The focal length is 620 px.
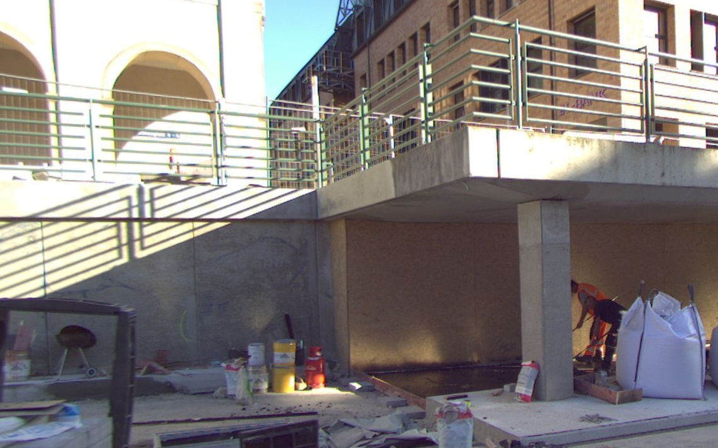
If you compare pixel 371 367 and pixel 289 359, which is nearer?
pixel 289 359

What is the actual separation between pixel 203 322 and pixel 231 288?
2.22 feet

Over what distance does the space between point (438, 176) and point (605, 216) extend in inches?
283

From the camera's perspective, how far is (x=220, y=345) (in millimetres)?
10404

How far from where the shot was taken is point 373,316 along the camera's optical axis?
10.7 m

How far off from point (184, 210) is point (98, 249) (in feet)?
4.32

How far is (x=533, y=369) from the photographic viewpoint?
7.03 m

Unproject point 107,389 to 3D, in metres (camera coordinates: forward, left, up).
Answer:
(9.06, 3.44, -2.23)

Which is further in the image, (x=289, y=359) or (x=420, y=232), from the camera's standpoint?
(x=420, y=232)

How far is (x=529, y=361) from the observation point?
7012 millimetres

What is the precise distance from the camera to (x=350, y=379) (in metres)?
9.38

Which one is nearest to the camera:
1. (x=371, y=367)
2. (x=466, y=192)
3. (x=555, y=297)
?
(x=555, y=297)

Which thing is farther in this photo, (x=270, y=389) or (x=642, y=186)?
(x=270, y=389)

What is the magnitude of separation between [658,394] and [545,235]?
7.75 feet

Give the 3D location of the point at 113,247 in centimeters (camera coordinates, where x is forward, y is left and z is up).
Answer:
(993, 359, -37)

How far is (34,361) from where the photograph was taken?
30.6ft

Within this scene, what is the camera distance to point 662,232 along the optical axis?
43.4 feet

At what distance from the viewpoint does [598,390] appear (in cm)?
693

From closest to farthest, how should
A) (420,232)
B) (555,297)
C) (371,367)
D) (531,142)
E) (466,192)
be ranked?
(531,142), (555,297), (466,192), (371,367), (420,232)

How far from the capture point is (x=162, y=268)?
10169 mm

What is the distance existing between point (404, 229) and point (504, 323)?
2.71 metres

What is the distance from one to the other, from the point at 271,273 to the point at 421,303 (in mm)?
2634

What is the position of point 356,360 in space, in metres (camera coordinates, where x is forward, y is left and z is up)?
(10.42, 0.04, -2.22)
